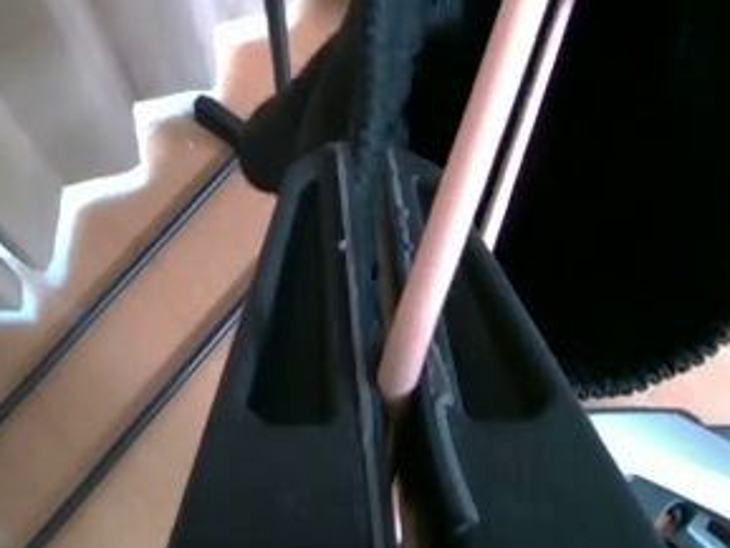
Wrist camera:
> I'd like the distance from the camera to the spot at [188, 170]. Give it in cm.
127.3
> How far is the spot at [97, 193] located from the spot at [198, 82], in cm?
23.3
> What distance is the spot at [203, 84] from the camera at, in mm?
1259
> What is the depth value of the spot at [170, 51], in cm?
115.8
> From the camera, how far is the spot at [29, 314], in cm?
118.5
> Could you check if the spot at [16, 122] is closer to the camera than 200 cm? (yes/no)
Yes
